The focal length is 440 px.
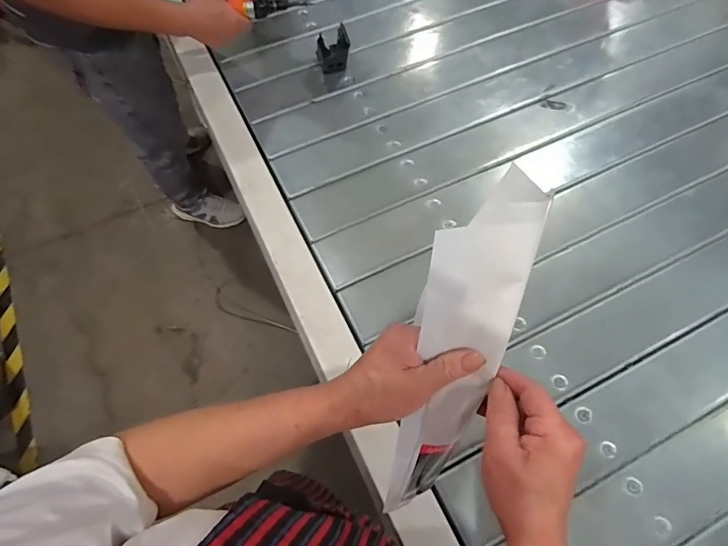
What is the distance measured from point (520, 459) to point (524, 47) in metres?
1.071

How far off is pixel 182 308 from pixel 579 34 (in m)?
1.393

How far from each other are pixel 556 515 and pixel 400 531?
1.101 feet

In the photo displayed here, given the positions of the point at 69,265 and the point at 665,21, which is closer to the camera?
the point at 665,21

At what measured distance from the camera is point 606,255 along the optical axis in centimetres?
77.1

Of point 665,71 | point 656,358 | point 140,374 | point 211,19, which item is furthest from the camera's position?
point 140,374

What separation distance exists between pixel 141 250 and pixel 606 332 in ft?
4.972

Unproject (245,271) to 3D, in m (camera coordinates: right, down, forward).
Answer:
(-0.418, -0.005, 1.559)

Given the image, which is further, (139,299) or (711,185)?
(139,299)

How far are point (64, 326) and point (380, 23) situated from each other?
4.625ft

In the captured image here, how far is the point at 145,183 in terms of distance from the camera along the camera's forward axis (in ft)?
5.802

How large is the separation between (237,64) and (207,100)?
126 millimetres

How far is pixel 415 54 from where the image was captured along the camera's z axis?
3.288 feet

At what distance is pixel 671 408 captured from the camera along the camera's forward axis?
0.624 m

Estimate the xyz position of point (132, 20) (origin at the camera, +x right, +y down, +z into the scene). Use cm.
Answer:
(-38.7, -42.3, 74.3)

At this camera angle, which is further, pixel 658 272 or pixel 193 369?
pixel 193 369

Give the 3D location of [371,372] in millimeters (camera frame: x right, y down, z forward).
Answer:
(6, 71, 315)

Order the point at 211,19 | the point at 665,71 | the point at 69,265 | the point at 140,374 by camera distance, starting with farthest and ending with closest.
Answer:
the point at 69,265 > the point at 140,374 > the point at 665,71 > the point at 211,19

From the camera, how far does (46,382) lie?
1.488 m

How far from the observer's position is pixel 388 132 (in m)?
0.861

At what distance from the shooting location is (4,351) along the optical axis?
1.424 meters

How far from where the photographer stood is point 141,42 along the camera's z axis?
39.75 inches

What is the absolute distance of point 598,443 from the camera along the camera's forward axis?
1.965ft
